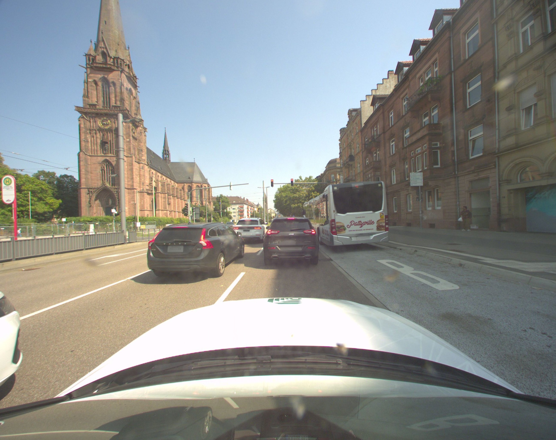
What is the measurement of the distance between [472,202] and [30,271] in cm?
2447

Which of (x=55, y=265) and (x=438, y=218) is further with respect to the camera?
(x=438, y=218)

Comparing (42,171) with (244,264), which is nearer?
(244,264)

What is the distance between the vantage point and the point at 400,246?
879 centimetres

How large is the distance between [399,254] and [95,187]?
73.1 metres

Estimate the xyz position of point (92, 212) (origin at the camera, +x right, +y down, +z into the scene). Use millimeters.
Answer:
(-50658, -1742, 55800)

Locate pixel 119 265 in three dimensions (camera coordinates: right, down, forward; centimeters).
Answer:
(-606, 171, 776)

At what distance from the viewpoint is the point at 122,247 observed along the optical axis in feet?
44.1

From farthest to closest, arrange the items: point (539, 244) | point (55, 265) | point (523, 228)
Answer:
point (523, 228) → point (55, 265) → point (539, 244)

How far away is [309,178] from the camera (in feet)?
227

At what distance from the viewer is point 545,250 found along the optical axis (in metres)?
6.99

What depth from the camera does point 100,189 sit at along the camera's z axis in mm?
56070

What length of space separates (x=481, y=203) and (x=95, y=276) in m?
22.3

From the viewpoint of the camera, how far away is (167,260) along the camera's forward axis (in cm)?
514

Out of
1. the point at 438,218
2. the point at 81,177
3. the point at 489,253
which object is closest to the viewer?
the point at 489,253

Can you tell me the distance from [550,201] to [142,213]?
7912 centimetres

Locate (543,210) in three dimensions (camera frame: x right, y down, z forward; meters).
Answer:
(14.41, -0.47, 11.46)

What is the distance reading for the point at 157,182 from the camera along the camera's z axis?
6825cm

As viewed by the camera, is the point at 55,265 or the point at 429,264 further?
the point at 55,265

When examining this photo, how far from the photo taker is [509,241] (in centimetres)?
928

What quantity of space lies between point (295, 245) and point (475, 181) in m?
16.2

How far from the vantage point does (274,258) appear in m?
6.73

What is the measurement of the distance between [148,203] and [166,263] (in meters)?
75.6
